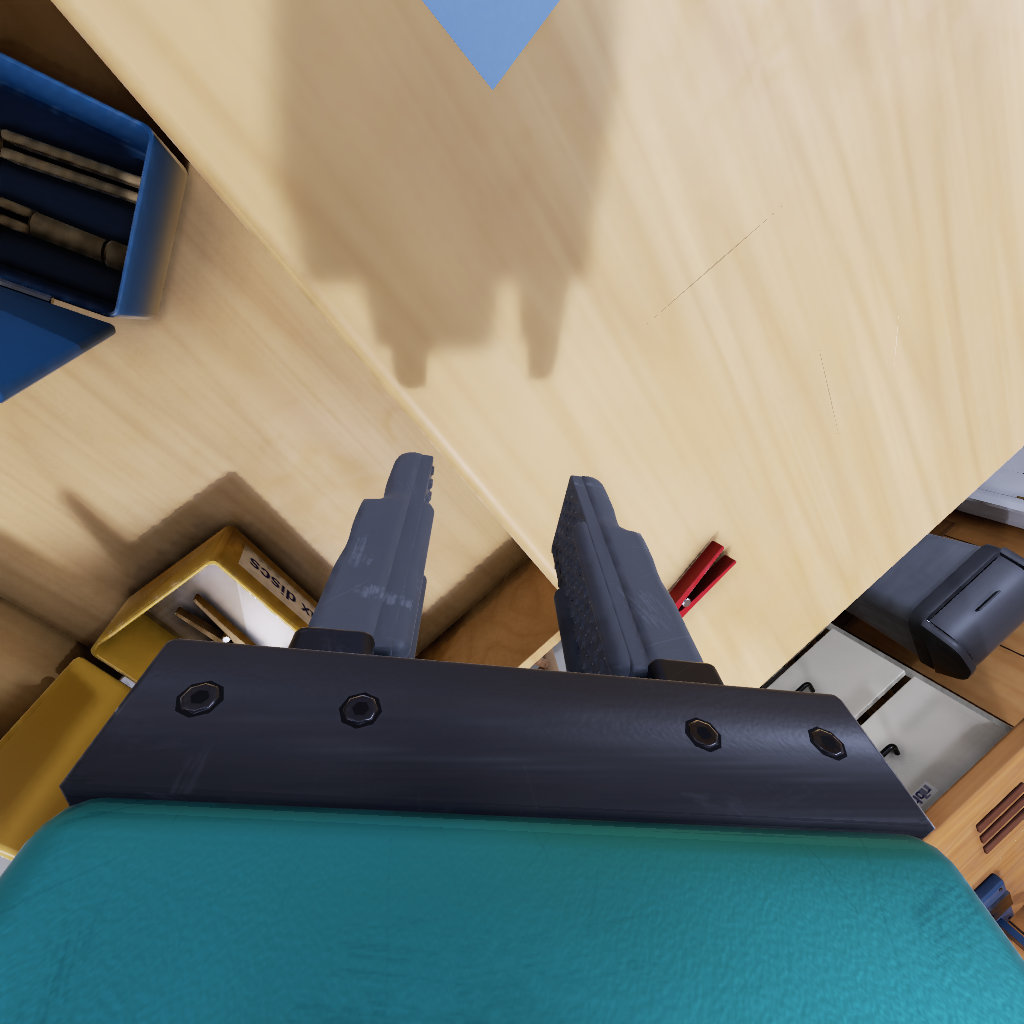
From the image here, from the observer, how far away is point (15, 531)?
0.294 metres

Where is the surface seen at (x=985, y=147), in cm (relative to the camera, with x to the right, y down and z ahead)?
(24.0, -18.4, 24.8)

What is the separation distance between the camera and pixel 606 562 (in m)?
0.111

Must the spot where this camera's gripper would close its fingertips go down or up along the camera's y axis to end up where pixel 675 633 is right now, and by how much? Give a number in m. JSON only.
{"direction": "down", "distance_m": 0.026}

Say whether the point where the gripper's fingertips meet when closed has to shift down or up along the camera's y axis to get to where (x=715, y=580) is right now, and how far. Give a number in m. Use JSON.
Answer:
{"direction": "down", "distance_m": 0.040}

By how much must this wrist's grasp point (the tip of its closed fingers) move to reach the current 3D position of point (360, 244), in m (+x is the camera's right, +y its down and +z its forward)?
(-0.048, -0.091, 0.018)

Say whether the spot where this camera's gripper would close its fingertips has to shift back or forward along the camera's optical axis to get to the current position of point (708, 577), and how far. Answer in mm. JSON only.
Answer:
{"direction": "forward", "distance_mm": 122}

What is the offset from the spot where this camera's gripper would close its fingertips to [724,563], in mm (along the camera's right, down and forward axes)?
(124, 31, 122)

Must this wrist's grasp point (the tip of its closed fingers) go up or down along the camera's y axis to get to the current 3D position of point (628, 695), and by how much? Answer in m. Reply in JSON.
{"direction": "down", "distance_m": 0.027}

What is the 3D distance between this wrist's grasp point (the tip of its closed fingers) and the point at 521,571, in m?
0.266

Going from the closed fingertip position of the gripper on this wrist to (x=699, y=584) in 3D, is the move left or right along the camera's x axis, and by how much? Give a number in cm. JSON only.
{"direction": "right", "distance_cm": 11.1}

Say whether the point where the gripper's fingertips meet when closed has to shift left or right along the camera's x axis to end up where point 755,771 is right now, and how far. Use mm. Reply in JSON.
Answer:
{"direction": "right", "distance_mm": 35}

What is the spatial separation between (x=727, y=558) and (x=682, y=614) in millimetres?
41

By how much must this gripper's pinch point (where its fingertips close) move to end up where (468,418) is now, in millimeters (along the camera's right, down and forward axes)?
(-13, -37, 51)

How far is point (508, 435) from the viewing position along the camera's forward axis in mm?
213

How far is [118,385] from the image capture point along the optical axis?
28.8cm

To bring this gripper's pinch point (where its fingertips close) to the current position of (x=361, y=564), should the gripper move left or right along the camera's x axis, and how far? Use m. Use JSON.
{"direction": "left", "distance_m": 0.024}

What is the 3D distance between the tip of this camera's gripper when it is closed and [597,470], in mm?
94
